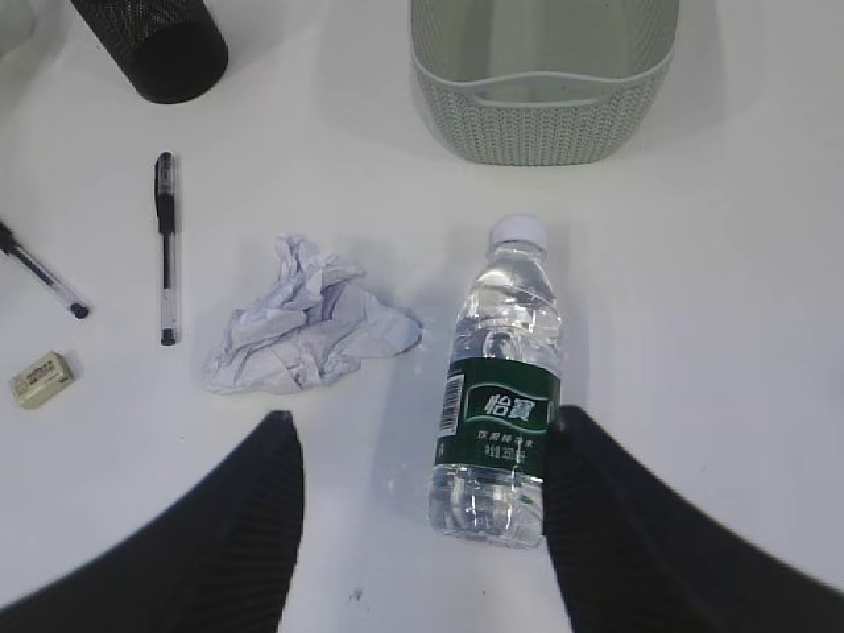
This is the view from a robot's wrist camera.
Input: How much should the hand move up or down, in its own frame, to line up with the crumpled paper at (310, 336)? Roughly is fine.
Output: 11 centimetres down.
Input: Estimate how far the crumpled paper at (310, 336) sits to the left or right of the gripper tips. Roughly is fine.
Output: 6 centimetres to the left.
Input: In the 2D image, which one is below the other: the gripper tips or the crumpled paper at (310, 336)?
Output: The gripper tips.
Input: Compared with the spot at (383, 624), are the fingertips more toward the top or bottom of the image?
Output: Top.
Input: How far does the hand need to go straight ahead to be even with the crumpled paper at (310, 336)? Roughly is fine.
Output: 23 centimetres.
